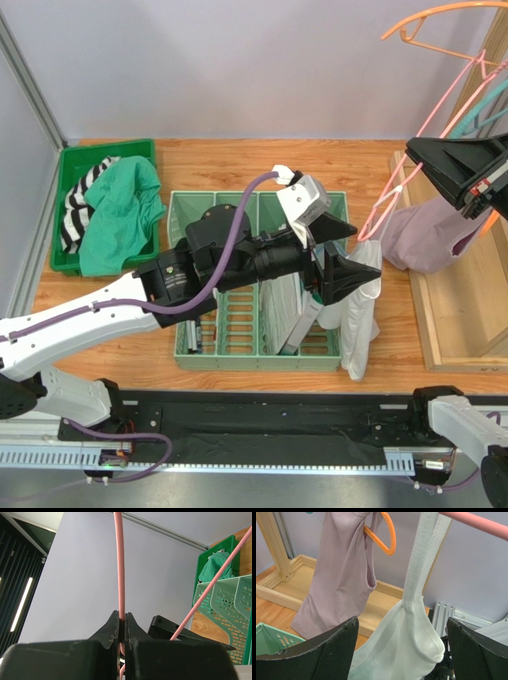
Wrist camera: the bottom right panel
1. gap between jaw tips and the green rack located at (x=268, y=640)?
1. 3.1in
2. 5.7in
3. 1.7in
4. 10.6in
4
